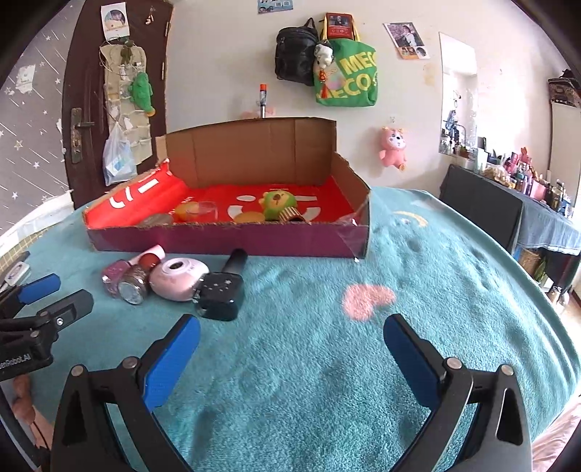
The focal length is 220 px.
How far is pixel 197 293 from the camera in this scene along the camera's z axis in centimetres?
15.0

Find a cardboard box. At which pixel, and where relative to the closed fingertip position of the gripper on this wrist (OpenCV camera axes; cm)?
(232, 239), offset (-5.7, -4.8, 7.7)

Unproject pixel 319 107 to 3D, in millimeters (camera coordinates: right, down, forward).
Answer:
(153, -797, 1035)

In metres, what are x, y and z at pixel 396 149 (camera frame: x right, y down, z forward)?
(0.566, -0.553, 1.011)

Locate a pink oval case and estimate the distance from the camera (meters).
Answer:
[178,278], 0.157 meters

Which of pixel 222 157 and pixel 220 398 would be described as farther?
pixel 222 157

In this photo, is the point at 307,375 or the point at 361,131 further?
the point at 361,131

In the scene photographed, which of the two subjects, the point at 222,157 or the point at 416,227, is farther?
the point at 222,157

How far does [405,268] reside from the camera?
0.20 meters

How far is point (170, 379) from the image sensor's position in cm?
7.1

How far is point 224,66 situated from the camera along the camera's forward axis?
93.1 cm

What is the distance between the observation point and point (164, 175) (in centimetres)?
39.7

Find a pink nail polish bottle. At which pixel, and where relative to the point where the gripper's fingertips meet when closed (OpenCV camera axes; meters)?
[113,273], offset (-0.173, -0.016, 0.035)

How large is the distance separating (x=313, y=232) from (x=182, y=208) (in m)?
0.20

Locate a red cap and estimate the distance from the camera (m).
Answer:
[149,261], 0.180 m

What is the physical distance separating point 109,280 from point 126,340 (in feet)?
0.23

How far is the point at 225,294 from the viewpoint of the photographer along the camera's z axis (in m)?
0.15

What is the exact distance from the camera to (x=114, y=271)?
167 millimetres

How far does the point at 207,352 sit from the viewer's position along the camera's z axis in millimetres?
127

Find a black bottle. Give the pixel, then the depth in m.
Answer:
(222, 290), 0.153 m

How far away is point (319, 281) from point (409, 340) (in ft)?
0.38

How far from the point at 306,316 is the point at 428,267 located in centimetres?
14.4
